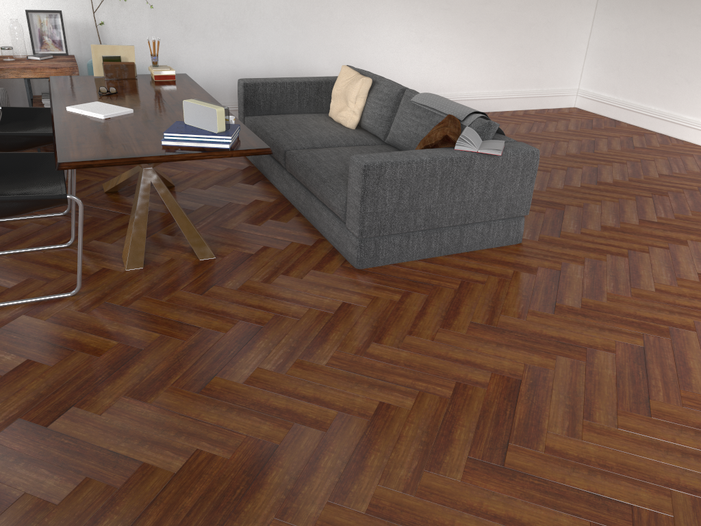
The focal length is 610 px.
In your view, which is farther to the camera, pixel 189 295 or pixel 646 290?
pixel 646 290

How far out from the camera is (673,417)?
2541 millimetres

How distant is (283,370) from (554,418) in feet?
3.83

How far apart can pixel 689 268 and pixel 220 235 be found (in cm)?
301

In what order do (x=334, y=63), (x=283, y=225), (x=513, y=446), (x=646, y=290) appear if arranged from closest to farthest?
(x=513, y=446) < (x=646, y=290) < (x=283, y=225) < (x=334, y=63)

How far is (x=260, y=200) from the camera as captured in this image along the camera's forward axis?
14.9 feet

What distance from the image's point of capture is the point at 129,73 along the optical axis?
455cm

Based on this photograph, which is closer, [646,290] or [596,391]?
[596,391]

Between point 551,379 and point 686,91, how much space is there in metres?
5.61

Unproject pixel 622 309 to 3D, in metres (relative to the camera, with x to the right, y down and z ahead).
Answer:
(1.50, 0.18, 3.34)

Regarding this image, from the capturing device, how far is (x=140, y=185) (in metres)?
3.85

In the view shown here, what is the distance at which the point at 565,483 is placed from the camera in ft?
7.16

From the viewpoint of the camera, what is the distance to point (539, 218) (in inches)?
178

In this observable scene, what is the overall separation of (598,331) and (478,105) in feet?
17.0

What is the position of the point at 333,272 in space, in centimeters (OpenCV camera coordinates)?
(-10, -2, 356)

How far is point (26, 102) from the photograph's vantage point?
18.4 ft

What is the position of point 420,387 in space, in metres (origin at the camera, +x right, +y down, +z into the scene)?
(0.30, 0.48, 2.64)

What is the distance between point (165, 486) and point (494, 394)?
1384 mm

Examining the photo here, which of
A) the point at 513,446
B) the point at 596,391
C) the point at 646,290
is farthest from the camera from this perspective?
the point at 646,290

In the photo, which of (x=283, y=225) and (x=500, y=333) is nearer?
(x=500, y=333)

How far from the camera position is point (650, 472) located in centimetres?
225

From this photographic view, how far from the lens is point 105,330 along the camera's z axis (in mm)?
2902

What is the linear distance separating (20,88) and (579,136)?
18.8 ft
